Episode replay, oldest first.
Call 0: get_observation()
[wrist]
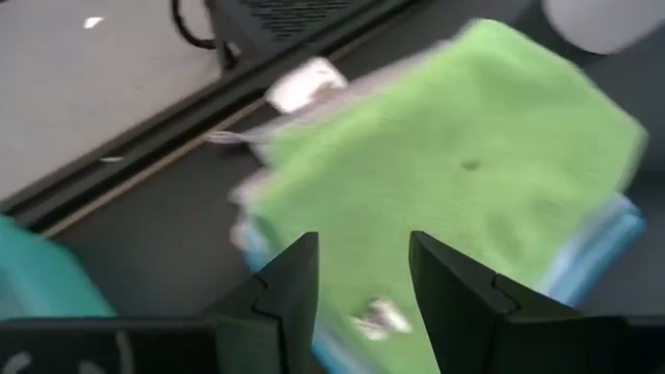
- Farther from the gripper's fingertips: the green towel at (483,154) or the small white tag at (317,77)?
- The small white tag
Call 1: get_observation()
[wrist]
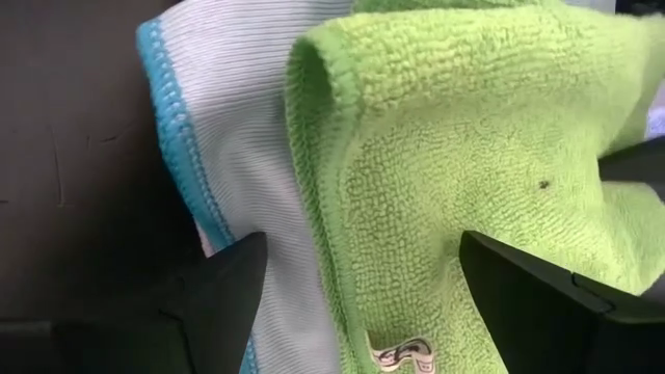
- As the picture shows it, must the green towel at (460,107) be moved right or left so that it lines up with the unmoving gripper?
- Left
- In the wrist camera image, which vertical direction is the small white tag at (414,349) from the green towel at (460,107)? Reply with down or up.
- Down
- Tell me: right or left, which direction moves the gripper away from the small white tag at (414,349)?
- Left
